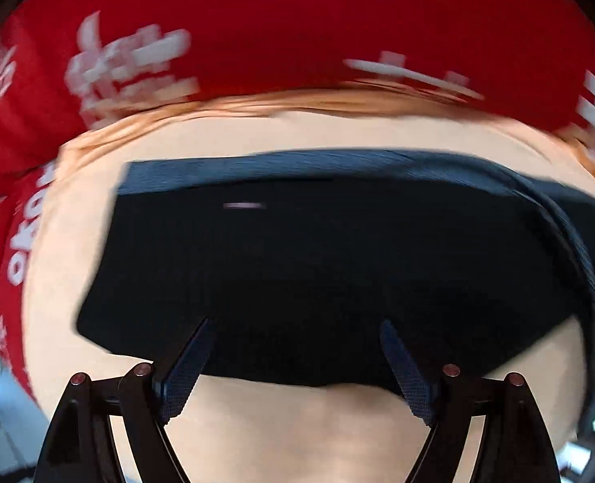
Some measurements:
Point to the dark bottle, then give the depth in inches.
No dark bottle visible
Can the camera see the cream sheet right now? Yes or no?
Yes
